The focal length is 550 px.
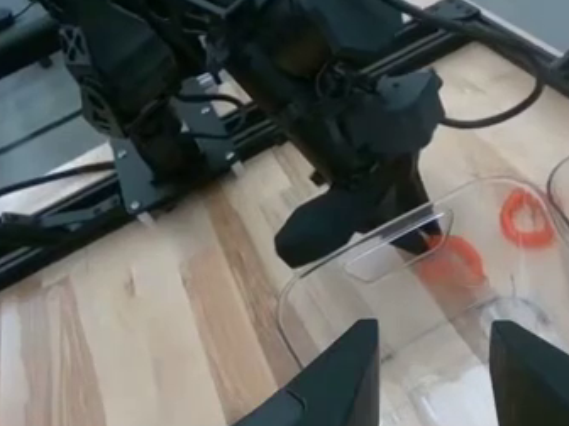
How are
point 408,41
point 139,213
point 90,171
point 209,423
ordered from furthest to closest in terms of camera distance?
1. point 90,171
2. point 408,41
3. point 139,213
4. point 209,423

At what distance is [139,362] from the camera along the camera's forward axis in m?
0.471

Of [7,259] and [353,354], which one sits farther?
[7,259]

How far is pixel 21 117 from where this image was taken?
10.403 ft

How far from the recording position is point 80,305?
549 millimetres

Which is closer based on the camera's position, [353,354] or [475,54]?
[353,354]

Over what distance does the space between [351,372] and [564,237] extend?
37.0cm

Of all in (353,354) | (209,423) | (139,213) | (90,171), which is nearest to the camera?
(353,354)

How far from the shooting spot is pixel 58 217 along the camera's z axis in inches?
23.79

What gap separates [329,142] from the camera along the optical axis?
14.42 inches

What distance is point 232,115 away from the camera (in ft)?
2.105

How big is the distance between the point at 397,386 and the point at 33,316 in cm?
37.0

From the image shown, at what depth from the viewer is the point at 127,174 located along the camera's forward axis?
62.4cm

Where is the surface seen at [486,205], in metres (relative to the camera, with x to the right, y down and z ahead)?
(0.170, -0.007, 0.440)

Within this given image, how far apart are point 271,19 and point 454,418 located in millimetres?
268

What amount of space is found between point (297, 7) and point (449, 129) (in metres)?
0.261

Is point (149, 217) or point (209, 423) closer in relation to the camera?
point (209, 423)

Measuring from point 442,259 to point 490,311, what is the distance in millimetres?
63

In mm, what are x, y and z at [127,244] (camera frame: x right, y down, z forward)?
(-153, 33, 589)

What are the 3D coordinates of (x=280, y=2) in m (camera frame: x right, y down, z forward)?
(0.000, -0.119, 0.324)

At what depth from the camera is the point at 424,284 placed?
0.411 meters

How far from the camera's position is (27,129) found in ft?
9.970

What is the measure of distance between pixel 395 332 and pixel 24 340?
351mm
